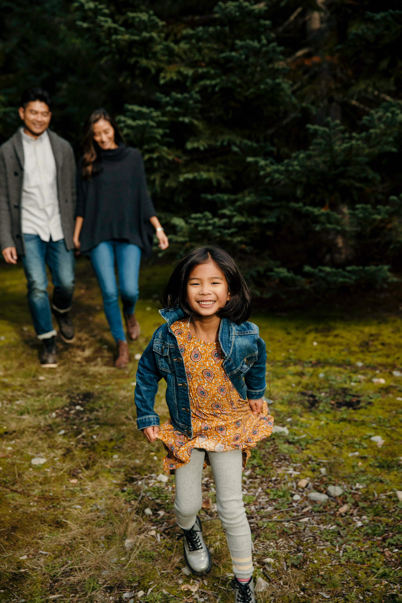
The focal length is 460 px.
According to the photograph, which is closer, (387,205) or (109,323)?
(109,323)

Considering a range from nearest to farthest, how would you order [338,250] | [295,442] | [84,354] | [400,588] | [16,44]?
[400,588], [295,442], [84,354], [338,250], [16,44]

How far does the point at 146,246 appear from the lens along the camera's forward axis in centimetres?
454

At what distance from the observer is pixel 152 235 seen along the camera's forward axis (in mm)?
4699

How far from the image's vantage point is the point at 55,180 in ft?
14.7

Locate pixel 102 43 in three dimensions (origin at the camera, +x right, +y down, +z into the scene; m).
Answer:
(-1.13, -2.97, 5.27)

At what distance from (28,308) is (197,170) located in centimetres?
311

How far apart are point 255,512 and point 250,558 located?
0.74m

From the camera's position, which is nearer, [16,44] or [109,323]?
[109,323]

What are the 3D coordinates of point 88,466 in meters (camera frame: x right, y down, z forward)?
(-0.78, 1.14, 3.18)

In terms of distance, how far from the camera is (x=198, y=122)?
18.2 feet

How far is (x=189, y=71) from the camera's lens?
5.23 metres

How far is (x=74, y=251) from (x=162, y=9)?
3.54 metres

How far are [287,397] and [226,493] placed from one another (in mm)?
2048

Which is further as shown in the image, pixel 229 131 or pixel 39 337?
pixel 229 131

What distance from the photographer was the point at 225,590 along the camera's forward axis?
7.27ft

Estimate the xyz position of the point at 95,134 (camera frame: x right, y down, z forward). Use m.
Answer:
(-0.98, -1.54, 4.25)

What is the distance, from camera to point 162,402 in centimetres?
392

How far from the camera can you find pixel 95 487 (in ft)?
9.66

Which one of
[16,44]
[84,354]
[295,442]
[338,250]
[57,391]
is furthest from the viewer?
[16,44]

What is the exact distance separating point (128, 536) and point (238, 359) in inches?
50.5

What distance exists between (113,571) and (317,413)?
6.62ft

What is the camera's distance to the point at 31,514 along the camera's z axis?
2707 mm
